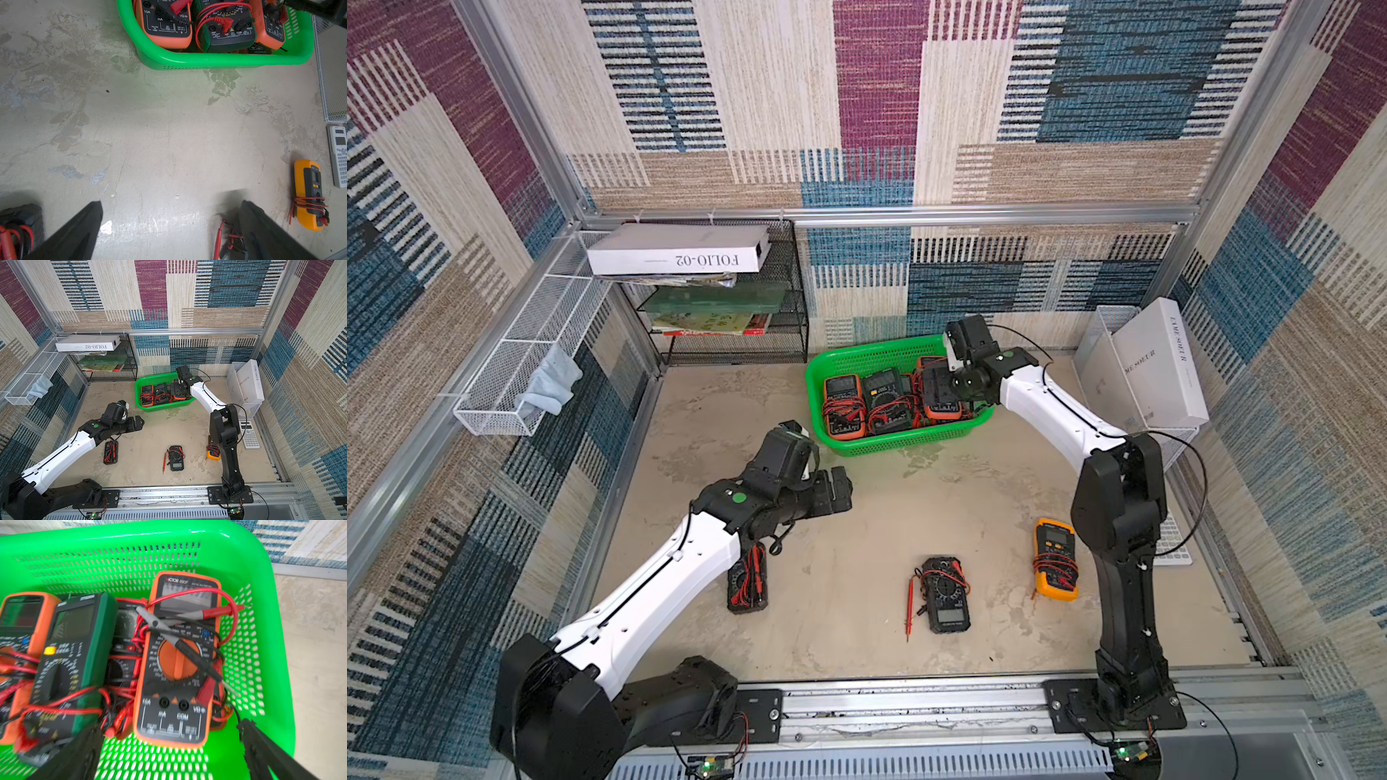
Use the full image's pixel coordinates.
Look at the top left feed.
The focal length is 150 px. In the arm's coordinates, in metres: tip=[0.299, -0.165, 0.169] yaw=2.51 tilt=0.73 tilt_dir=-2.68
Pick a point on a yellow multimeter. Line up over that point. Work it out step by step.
Yellow multimeter: pixel (308, 195)
Where the gripper would land: (137, 175)
Gap right in the image ≈ 0.362 m
Gap up in the image ≈ -0.054 m
Image right, in the arm's axes = (cos(yaw), sin(yaw)) = (cos(2.51), sin(2.51)) = (-0.807, 0.590)
Image up, in the arm's axes = (-sin(yaw), cos(yaw)) = (-0.590, -0.807)
Move = gap right * image right + gap up * image up = 0.362 * (-0.807, 0.590) + (-0.054) * (-0.590, -0.807) = (-0.260, 0.257) m
New position = tip + move = (0.299, -0.165) + (-0.260, 0.257) = (0.039, 0.092) m
Length of the move = sqrt((-0.260)^2 + 0.257^2) = 0.366 m
Lined up already (within 0.02 m)? 0.366 >= 0.02, so no
